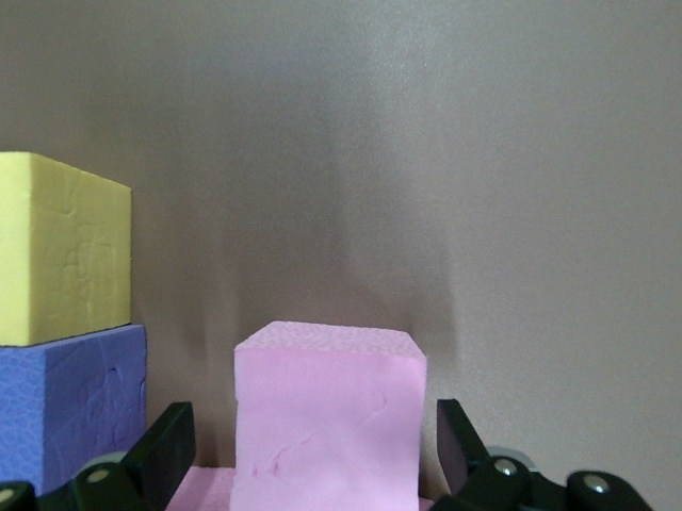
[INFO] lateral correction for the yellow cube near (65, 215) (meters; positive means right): -0.091
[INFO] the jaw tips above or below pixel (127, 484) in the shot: above
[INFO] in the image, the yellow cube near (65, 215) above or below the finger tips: above
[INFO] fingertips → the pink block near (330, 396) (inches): 1.7
